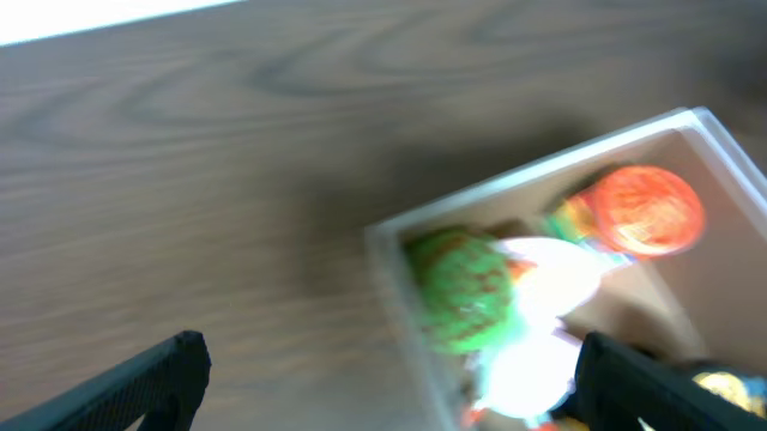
**How far is the container at pixel (677,304) from me, looking through this camera? Use cm. A rough figure will do. Number only.**
26

**Tell me which way, left or right, the TCP should go for the container at pixel (677,304).**
right

